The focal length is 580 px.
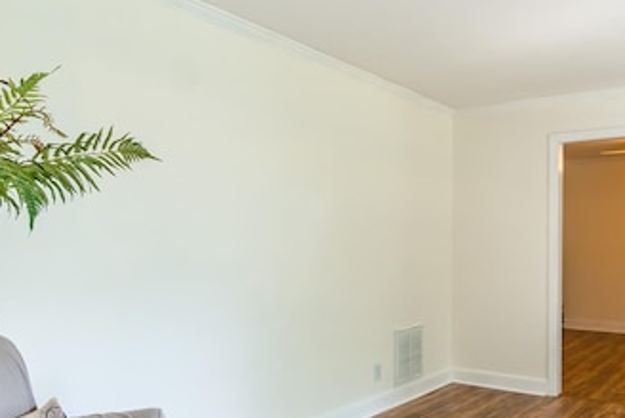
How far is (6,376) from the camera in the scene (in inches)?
86.9

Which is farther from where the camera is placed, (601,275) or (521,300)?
(601,275)

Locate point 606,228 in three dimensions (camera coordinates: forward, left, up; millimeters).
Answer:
(7448, -4096, -245)

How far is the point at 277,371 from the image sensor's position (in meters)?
3.51

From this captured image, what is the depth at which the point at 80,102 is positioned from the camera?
109 inches

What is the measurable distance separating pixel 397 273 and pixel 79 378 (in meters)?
2.47

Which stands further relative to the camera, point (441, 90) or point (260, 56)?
point (441, 90)

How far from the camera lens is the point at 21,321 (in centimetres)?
253

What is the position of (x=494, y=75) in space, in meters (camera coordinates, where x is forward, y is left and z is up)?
(4.08, -1.32, 0.96)

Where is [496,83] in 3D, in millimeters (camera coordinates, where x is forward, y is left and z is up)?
(4275, -1398, 950)

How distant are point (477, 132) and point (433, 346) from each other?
6.37 feet

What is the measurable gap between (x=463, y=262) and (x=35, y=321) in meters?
3.51

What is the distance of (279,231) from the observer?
3.57m

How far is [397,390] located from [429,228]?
1.39m

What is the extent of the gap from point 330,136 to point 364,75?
574 millimetres

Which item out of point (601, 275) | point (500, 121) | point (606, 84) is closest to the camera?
point (606, 84)

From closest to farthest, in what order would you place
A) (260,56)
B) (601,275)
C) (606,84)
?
1. (260,56)
2. (606,84)
3. (601,275)

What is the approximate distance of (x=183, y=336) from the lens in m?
3.07

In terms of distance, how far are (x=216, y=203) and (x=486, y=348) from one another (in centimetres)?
289

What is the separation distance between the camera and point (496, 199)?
4898mm

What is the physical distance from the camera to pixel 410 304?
459 centimetres

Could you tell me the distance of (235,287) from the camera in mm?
3311
